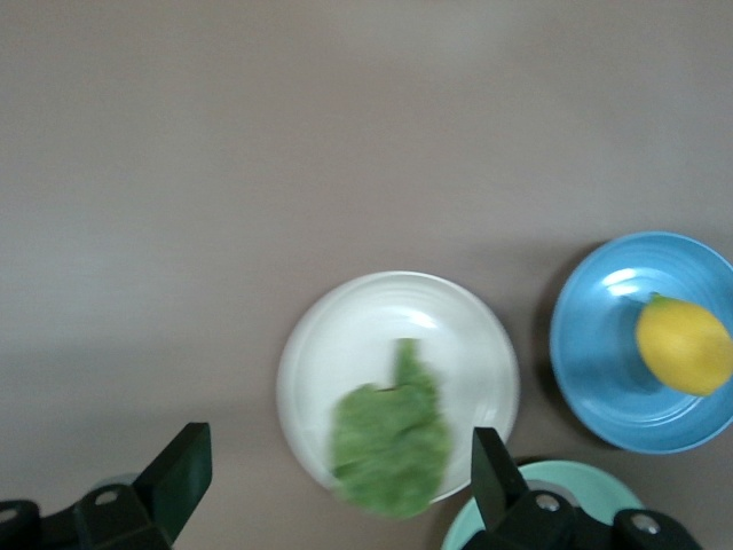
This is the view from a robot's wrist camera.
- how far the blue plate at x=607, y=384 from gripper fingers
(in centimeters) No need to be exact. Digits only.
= 33
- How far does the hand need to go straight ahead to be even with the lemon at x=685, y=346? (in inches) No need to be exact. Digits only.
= 7
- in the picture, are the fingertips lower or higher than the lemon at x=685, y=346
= lower
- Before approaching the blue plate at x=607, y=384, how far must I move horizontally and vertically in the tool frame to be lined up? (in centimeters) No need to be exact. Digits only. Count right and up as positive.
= (23, -5)
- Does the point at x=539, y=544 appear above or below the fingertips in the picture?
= below
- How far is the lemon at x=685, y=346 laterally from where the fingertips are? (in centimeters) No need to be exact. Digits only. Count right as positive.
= 25
